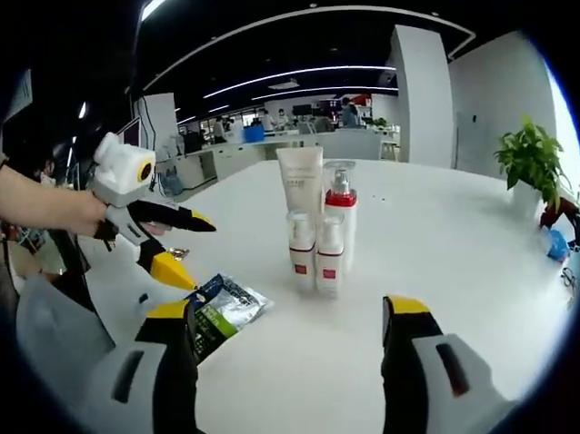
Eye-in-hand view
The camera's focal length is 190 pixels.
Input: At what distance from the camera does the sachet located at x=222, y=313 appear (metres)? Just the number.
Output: 0.227
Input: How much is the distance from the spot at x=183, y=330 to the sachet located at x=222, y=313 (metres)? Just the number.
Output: 0.185
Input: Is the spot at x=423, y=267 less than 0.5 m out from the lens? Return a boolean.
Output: True
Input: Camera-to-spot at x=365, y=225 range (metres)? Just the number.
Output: 0.395
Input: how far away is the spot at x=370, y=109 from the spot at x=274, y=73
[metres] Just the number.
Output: 2.991
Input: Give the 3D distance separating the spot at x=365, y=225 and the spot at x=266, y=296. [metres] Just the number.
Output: 0.260
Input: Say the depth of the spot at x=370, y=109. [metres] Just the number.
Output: 4.738
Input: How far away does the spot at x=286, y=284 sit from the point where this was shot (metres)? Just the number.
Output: 0.275
